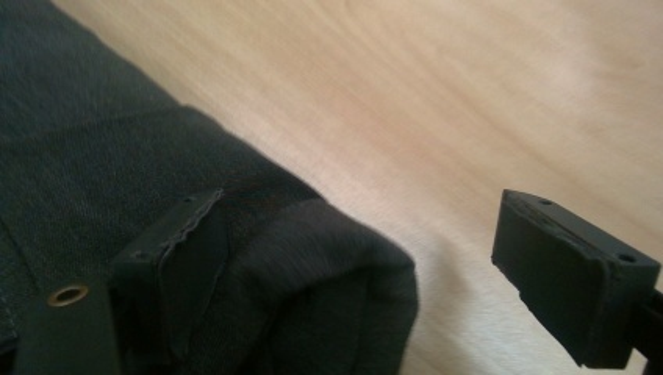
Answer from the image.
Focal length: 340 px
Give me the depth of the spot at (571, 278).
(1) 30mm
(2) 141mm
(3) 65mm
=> (3) 65mm
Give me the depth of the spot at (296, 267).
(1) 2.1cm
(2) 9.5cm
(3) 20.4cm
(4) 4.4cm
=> (2) 9.5cm
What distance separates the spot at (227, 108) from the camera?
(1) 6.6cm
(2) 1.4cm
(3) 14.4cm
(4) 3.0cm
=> (3) 14.4cm
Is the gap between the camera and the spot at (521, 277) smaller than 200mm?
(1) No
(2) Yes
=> (2) Yes
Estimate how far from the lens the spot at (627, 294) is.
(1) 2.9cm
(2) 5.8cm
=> (2) 5.8cm
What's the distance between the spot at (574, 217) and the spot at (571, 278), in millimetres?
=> 16mm
